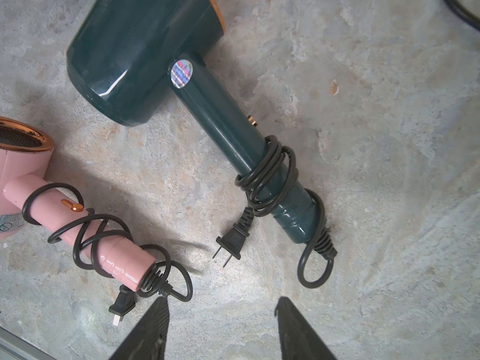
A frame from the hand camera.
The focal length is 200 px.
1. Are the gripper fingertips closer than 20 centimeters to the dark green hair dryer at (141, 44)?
yes
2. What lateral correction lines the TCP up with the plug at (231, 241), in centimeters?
Around 0.8 centimeters right.
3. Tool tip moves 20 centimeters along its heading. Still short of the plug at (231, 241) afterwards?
no
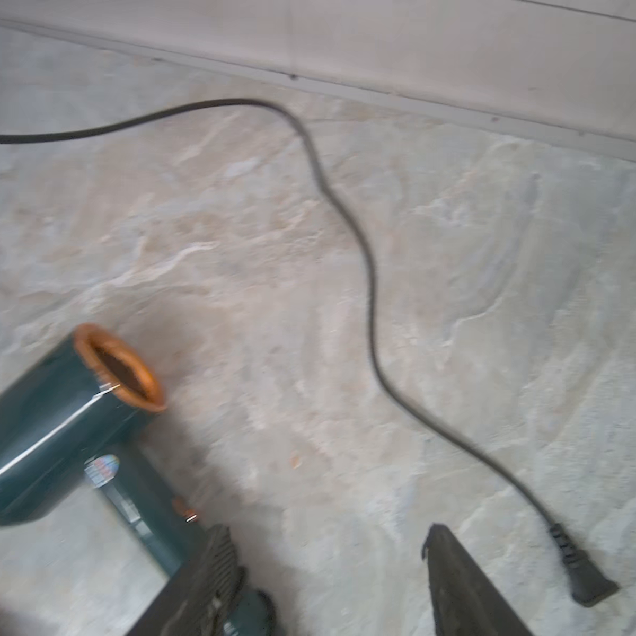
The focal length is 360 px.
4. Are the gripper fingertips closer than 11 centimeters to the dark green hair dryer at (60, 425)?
no
